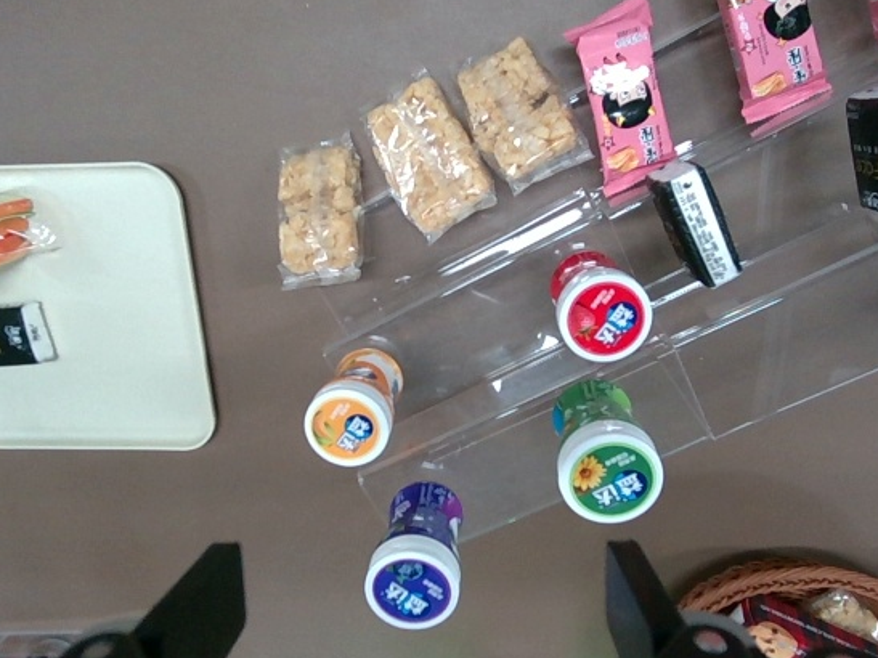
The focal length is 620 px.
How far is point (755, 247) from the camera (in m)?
0.51
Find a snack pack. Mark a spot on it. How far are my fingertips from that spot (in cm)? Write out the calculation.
Where the fingertips would meet: at (430, 547), depth ≈ 15.5 cm
Snack pack: at (613, 44), depth ≈ 41.6 cm
Ahead = object depth − fingertip depth = 41.6 − 15.5 = 26.1 cm
Right of the fingertips ≈ 10.7 cm
Down from the fingertips ≈ -25.0 cm
Total distance = √(ahead² + right² + down²) = √(26.1² + 10.7² + (-25.0)²) = 37.7 cm
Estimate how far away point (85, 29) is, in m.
0.49
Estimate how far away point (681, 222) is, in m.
0.37
